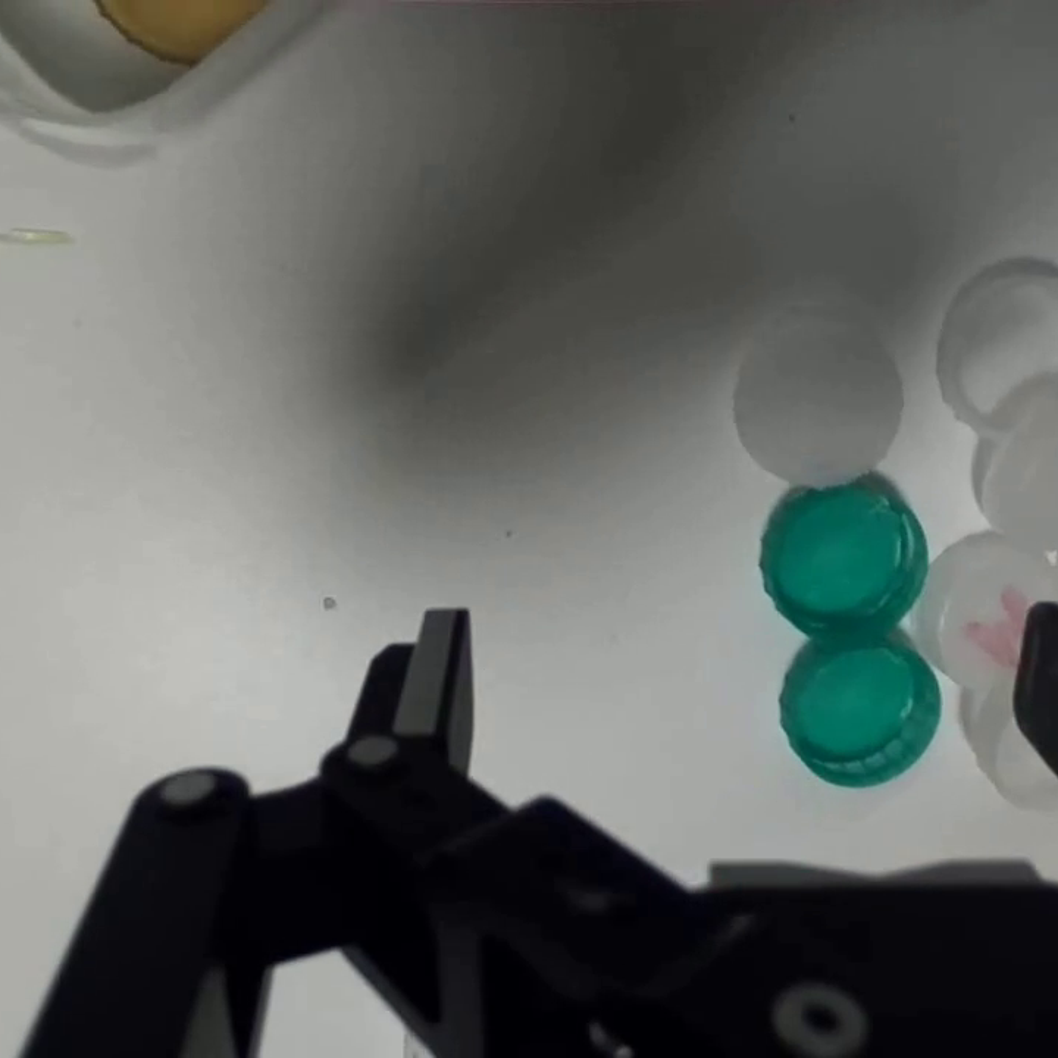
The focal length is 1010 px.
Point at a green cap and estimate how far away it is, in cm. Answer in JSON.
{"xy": [863, 685], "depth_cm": 25.9}
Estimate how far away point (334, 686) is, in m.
0.24
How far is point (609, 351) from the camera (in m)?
0.23
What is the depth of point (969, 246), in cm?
24.2
